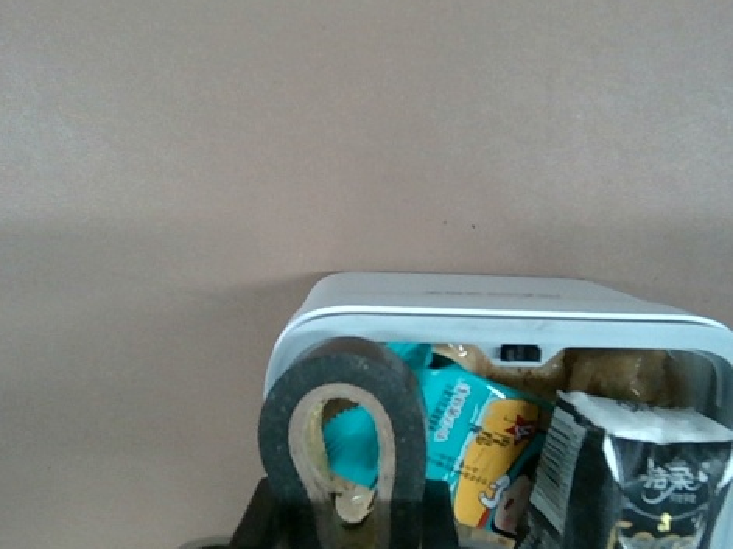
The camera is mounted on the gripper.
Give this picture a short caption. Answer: Snack packets and a roll of tape
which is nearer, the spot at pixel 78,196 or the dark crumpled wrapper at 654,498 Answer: dark crumpled wrapper at 654,498
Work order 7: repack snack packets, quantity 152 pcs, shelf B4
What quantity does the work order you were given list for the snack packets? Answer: The work order lists 152 pcs.
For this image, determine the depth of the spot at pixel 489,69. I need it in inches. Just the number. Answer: 10.8
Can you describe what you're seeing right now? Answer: I see a white container holding a teal and yellow snack packet and a black and white packet, with a dark roll of tape in front of it, all against a plain brownish surface.
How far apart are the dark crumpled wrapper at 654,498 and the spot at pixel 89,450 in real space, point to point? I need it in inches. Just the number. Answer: 10.2
